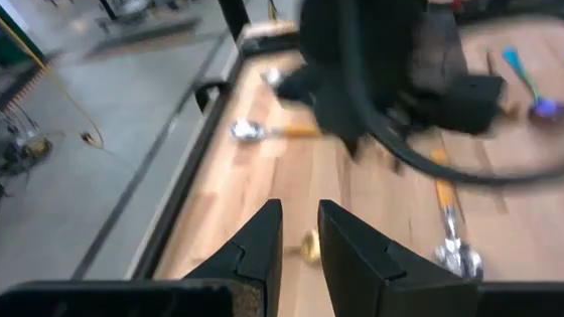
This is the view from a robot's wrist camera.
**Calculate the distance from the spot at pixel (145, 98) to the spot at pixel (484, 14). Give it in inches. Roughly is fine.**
About 100 in

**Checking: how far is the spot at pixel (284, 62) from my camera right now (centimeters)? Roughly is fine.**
About 70 cm

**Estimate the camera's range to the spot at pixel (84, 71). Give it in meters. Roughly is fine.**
About 3.37 m

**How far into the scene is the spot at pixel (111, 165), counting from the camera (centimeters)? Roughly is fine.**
About 209 cm

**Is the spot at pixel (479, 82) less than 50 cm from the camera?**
Yes

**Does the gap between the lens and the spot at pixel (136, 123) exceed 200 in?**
No

